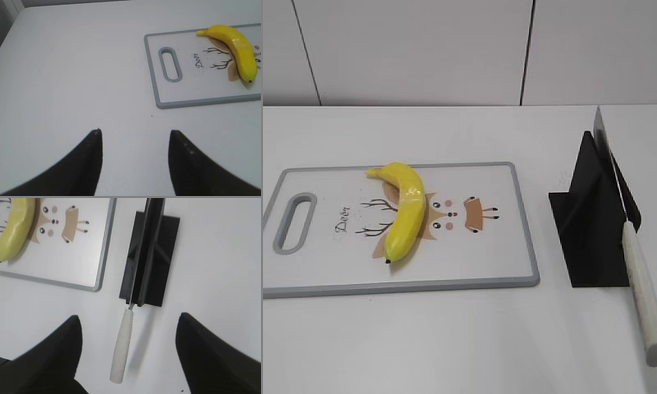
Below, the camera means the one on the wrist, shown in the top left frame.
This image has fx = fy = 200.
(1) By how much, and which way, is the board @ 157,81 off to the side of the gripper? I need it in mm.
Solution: right by 51
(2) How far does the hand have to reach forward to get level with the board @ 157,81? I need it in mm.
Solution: 309
